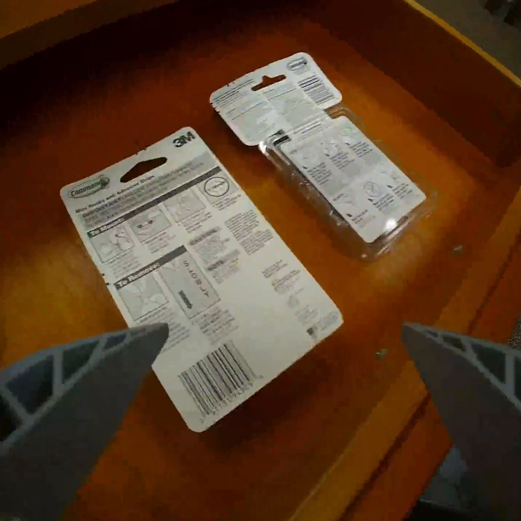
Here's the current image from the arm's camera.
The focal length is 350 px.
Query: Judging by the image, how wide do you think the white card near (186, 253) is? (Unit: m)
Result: Roughly 0.098 metres.
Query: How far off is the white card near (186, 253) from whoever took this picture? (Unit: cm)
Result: 20.2 centimetres.
